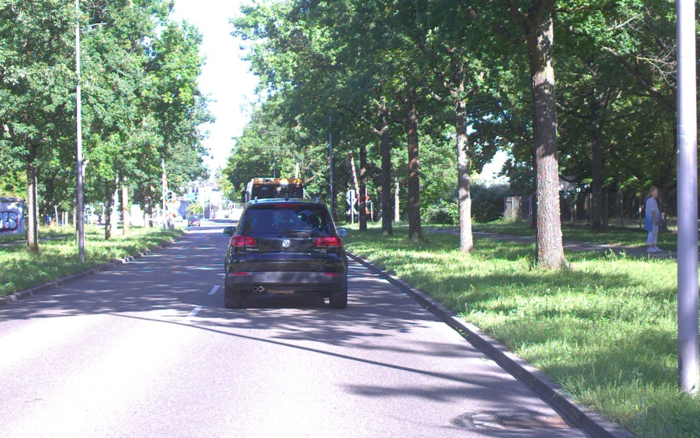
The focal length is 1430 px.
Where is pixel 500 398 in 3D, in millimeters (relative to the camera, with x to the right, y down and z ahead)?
(1232, 1458, 11746)

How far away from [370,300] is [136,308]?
156 inches

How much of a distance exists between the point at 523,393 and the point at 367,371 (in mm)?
1825

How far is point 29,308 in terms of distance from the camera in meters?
23.7

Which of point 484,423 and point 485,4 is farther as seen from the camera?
point 485,4

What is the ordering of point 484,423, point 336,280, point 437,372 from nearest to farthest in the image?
1. point 484,423
2. point 437,372
3. point 336,280

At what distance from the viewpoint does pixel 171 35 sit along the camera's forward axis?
53.9 meters

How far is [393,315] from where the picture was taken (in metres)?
20.3

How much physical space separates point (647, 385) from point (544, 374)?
2249 millimetres

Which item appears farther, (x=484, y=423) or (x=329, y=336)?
(x=329, y=336)

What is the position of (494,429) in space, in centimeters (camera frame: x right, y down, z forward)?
(101, 147, 1007)

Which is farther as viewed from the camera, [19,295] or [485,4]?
[19,295]

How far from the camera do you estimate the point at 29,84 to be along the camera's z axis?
35.0 meters

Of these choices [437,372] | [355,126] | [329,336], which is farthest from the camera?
[355,126]

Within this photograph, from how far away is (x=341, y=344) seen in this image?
1612cm

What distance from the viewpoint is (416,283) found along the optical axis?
2683 centimetres

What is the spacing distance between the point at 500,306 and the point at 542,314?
248cm

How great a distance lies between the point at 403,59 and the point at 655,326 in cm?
2450

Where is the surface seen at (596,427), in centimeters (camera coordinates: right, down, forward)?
(168, 141, 975)

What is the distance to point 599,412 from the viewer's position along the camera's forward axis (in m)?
10.2

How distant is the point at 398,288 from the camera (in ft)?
88.1

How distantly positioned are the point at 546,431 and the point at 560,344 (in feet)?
12.2

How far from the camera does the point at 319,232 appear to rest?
2030 centimetres
